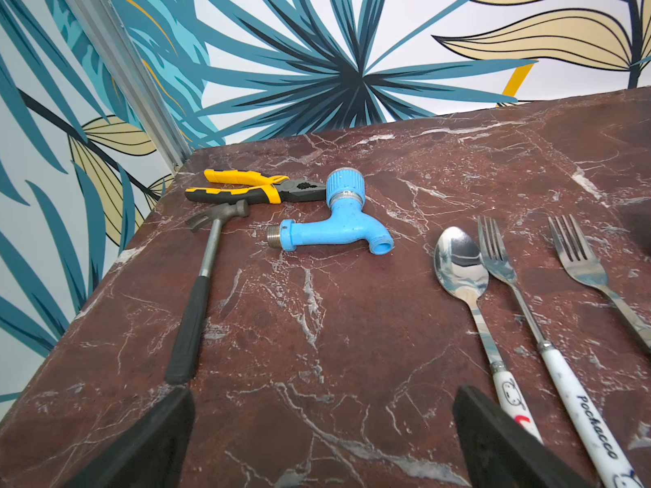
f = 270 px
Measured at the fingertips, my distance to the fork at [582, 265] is 21.5 centimeters.
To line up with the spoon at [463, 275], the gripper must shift right.
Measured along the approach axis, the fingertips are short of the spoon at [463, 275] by 10.3 centimeters.
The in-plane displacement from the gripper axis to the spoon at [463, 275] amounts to 10.0 centimeters right and 2.0 centimeters down.
